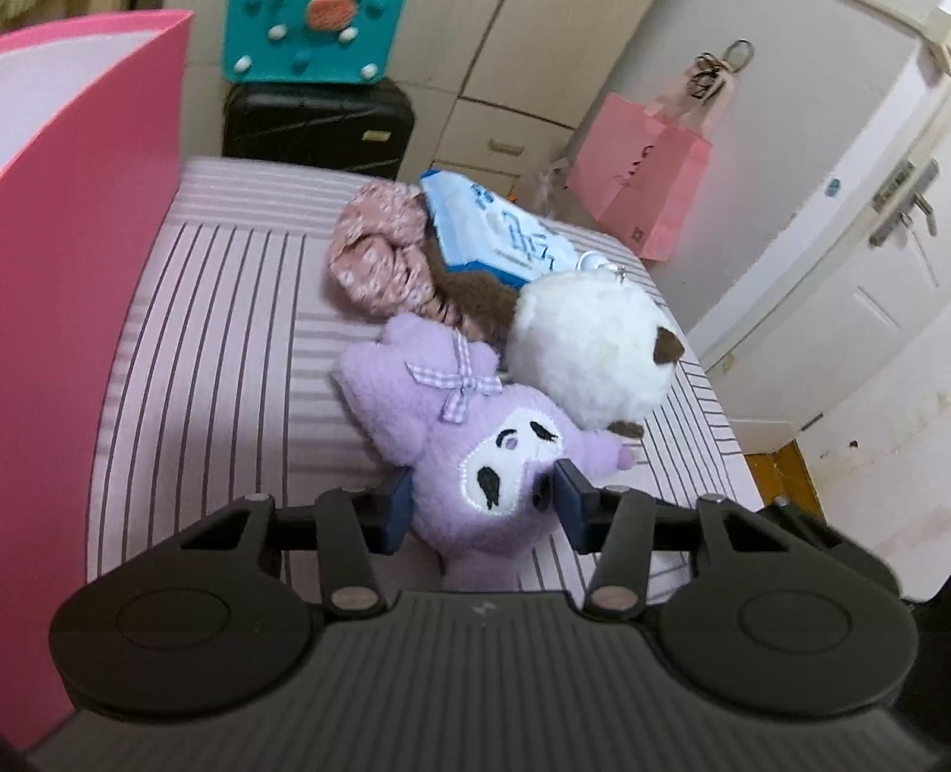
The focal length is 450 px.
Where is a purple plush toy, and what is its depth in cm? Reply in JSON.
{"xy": [476, 440], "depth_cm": 14.9}
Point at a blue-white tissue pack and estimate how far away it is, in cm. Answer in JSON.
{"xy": [483, 231], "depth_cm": 22.2}
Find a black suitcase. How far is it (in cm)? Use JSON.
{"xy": [308, 124], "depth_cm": 64.1}
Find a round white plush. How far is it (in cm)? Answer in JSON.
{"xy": [582, 336], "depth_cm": 18.0}
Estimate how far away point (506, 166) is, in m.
1.106
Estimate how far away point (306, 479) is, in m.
0.153
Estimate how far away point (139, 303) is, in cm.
15.9
